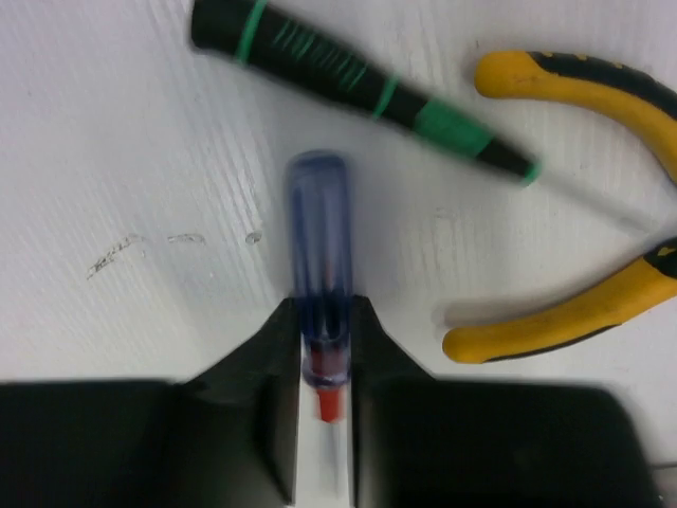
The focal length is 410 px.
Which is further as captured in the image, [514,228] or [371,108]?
[514,228]

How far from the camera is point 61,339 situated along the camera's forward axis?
0.511 feet

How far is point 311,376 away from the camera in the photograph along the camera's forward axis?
5.73 inches

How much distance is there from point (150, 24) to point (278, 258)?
0.248ft

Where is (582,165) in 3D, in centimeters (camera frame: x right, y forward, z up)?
(7.5, 12.8, 2.9)

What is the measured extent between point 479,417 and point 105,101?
12.6 centimetres

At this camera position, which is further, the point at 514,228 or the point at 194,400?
the point at 514,228

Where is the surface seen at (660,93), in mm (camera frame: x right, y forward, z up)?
(85, 109, 44)

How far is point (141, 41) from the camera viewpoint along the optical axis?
10.7 centimetres

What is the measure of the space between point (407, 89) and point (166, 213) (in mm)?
83

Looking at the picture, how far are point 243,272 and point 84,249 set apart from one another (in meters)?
0.053

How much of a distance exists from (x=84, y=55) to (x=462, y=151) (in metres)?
0.105

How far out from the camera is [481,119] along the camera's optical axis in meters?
0.120

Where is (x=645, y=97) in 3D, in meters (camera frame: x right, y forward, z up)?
(0.081, 0.109, 0.043)

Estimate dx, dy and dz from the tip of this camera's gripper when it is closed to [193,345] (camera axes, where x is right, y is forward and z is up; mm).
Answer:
(-51, 10, -17)

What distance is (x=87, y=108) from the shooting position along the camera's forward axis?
0.115 meters

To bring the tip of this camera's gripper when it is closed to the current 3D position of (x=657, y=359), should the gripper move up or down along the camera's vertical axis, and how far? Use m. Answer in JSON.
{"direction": "down", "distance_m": 0.025}

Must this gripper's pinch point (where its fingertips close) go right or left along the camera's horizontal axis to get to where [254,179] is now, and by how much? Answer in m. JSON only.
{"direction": "left", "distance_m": 0.021}

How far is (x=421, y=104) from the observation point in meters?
0.109

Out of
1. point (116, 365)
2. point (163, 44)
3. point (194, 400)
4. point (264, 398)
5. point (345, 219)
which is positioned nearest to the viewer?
point (194, 400)

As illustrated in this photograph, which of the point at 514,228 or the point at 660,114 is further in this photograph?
the point at 514,228

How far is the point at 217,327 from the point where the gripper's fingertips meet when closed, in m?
0.042

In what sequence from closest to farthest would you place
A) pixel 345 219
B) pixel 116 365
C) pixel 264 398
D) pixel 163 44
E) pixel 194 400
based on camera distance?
pixel 194 400 < pixel 264 398 < pixel 163 44 < pixel 345 219 < pixel 116 365

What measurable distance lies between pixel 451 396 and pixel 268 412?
6.1 centimetres

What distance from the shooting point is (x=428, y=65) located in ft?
0.368

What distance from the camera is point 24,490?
0.029 m

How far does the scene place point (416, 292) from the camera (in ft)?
0.492
